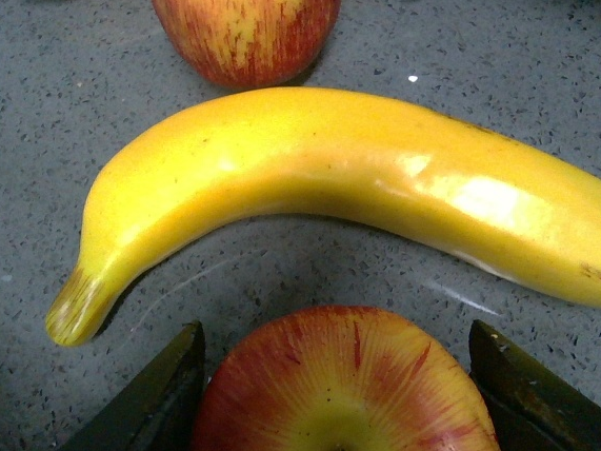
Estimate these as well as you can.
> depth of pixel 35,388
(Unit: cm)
13.6
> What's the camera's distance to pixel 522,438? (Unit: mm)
75
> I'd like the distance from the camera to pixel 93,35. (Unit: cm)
19.5
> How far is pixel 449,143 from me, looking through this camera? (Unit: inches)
4.7
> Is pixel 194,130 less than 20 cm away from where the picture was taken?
Yes
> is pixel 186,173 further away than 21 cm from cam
No
